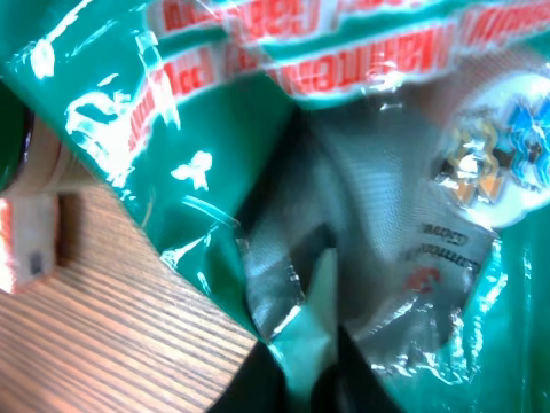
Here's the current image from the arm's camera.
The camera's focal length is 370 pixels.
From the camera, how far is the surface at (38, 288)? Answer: It's roughly 22.2 cm from the lens.
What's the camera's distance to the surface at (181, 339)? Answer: 17.9 cm or so.
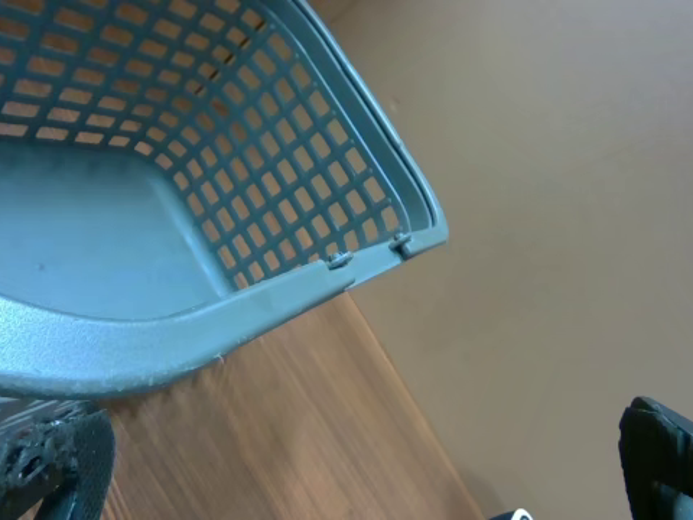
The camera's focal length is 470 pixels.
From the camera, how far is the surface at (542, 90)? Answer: It's roughly 66.0 cm from the lens.
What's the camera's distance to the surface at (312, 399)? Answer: 59.6 cm or so.
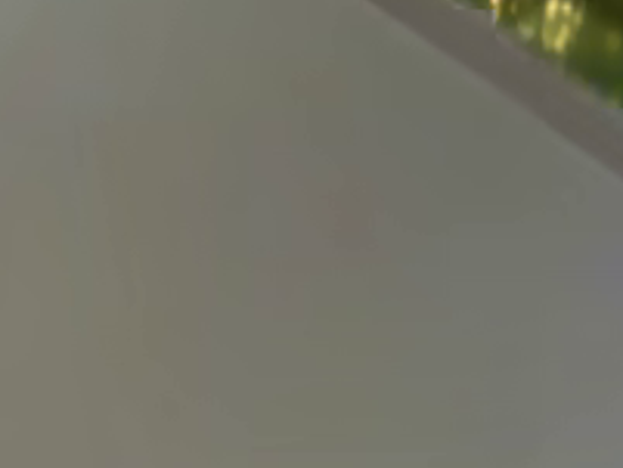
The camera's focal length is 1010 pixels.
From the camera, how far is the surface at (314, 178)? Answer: It's roughly 67.4 cm from the lens.
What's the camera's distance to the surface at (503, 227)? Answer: 71.2 cm or so.
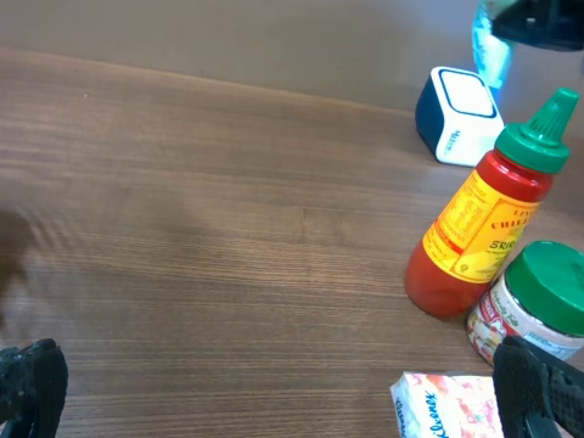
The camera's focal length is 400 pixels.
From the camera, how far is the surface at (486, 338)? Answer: It's roughly 28.7 cm from the lens.
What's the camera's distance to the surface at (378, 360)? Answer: 28.0 cm or so.
